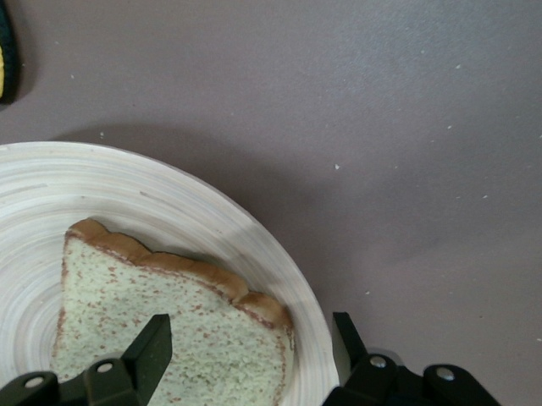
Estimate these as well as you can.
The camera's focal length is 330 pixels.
Measured in the wrist cam image, the bread @ [232, 331]'s vertical distance from the end effector's aim line is 0.01 m down.
Getting the fingertips onto the plate @ [55, 183] requires moving 0.10 m to the left, 0.07 m up and 0.02 m forward.
With respect to the gripper tips, the lateral displacement of the bread @ [232, 331] is 0.01 m to the left.
